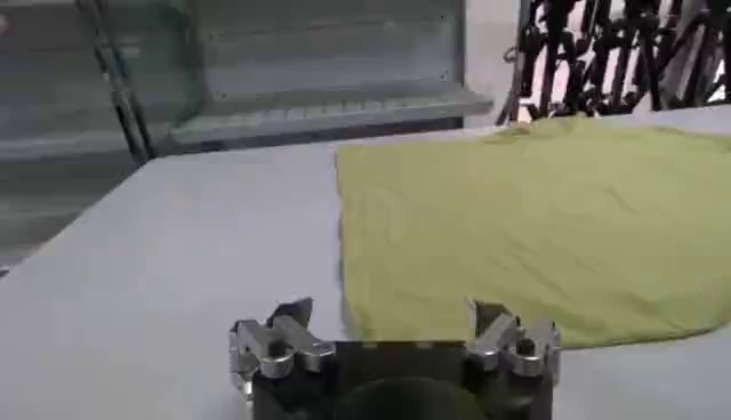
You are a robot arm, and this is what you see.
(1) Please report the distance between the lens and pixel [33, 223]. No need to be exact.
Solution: 139 centimetres
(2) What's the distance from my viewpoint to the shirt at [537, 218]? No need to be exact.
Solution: 36 centimetres
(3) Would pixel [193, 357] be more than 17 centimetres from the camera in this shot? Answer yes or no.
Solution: yes
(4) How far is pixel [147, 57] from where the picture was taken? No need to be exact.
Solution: 97 centimetres
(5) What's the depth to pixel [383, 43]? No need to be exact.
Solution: 131 centimetres
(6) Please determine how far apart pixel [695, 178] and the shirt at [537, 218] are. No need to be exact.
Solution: 21 centimetres
